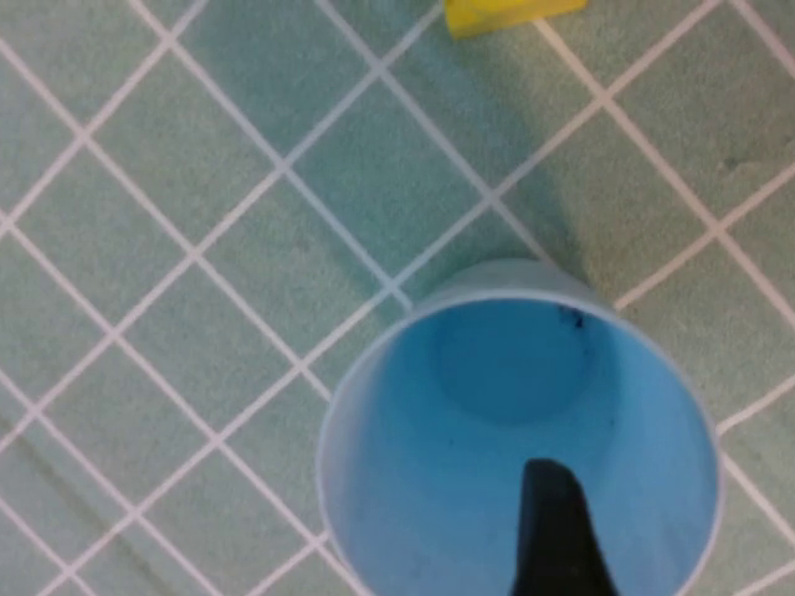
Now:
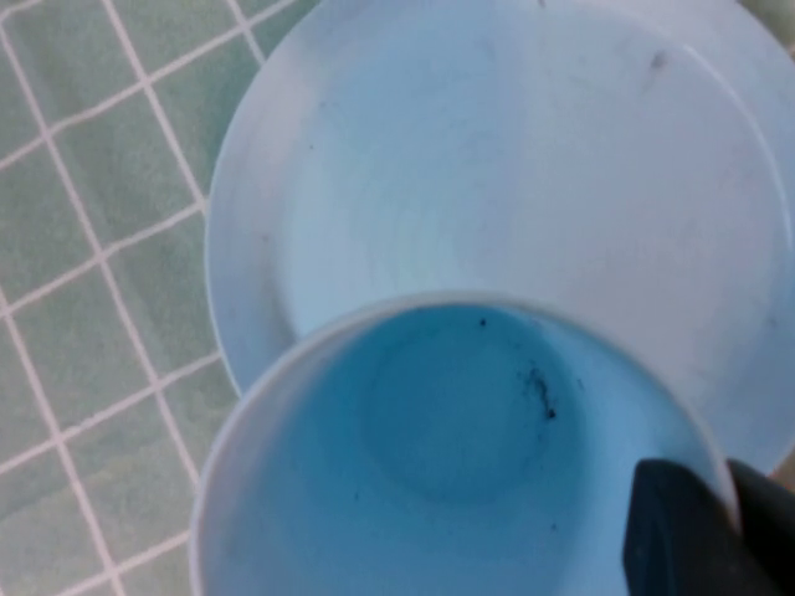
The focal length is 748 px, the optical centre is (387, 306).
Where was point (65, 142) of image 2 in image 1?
out of view
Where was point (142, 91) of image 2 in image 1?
out of view
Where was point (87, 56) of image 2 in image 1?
out of view
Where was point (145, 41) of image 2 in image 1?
out of view
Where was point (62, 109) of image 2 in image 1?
out of view
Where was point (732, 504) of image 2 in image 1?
on the gripper
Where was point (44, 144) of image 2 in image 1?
out of view
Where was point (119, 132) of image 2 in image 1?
out of view
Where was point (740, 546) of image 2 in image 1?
on the gripper
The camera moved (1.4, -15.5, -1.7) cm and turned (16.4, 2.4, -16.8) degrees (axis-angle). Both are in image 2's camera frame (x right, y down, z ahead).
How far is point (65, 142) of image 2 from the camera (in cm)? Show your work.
Match in image 1: out of view, so can't triangulate
Depth by eye ≈ 26.6 cm
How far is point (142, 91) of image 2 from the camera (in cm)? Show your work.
Match in image 1: out of view, so can't triangulate
Depth by eye ≈ 26.2 cm
